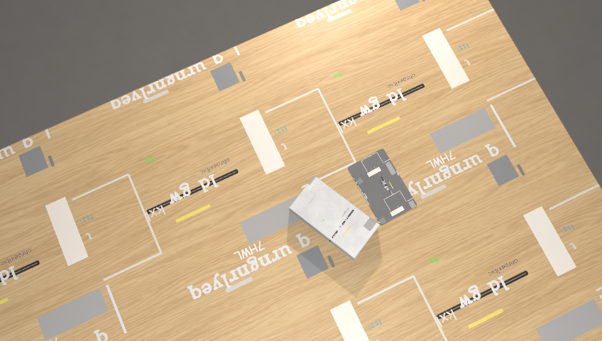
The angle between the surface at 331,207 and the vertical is 90 deg.
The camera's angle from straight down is 12 deg.
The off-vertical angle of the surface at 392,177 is 90 deg.
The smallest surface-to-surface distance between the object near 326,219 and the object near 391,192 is 0.005 m.
